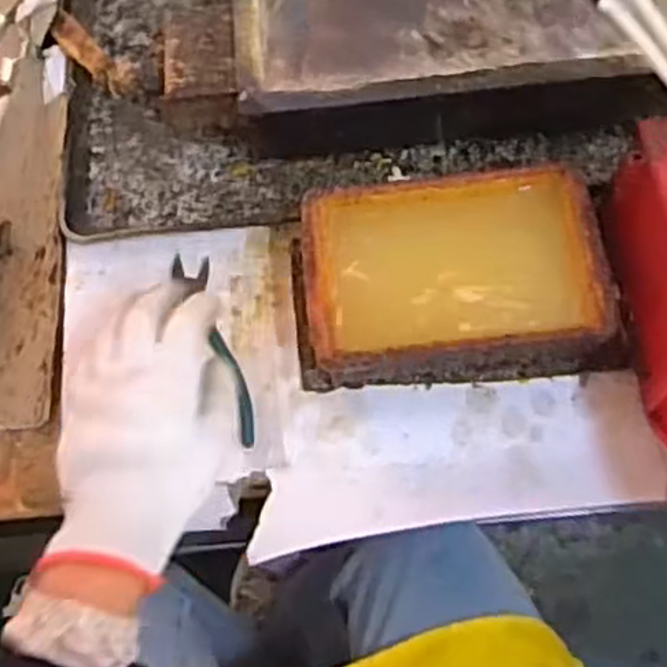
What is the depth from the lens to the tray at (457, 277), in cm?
62.4
